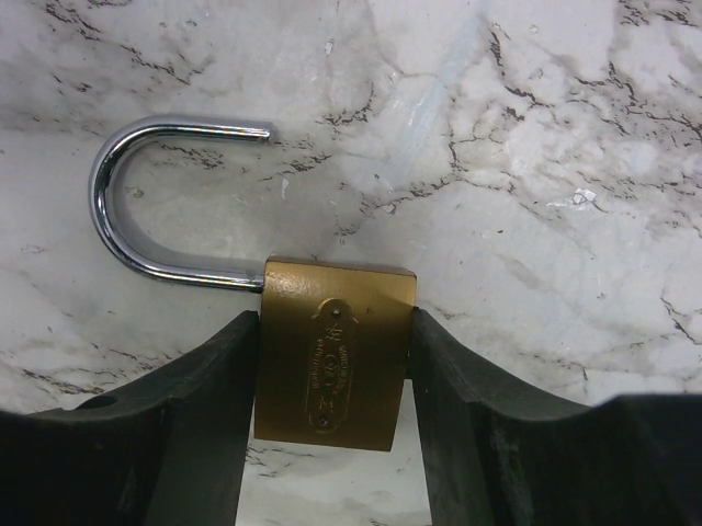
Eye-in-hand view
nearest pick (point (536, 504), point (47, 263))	Point (536, 504)
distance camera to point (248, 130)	14.0 cm
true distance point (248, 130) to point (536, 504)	12.7 cm
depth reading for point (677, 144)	14.3 cm
